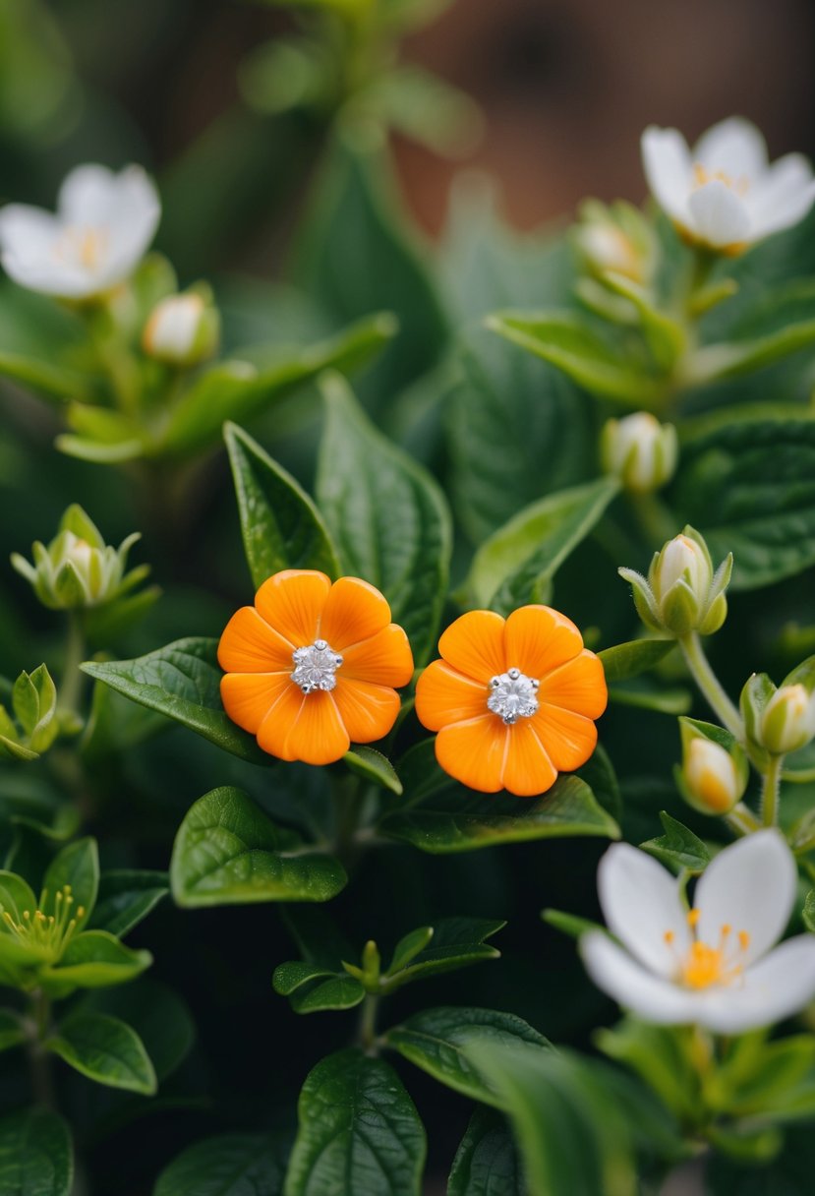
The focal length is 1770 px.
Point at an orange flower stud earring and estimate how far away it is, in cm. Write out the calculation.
Pixel: (314, 665)
Edge pixels: (259, 742), (373, 586)
Size in pixels = √((373 - 259)² + (742 - 586)²) = 193 px
Real size ≈ 1.3 cm
Depth = focal length × real size / size in pixels = 1770 × 1.3 / 193 = 11.9 cm
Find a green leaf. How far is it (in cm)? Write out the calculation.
Pixel: (383, 516)
Edge pixels: (326, 381), (429, 653)
Size in pixels = √((429 - 326)² + (653 - 381)²) = 291 px
Real size ≈ 2.1 cm
Depth = focal length × real size / size in pixels = 1770 × 2.1 / 291 = 12.8 cm
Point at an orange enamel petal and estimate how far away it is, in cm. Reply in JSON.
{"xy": [475, 752], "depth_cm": 11.5}
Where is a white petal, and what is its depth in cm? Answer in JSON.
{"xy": [643, 907], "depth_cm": 10.9}
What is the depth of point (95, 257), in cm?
14.9
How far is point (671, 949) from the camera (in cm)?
11.0
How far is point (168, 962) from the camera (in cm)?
13.7
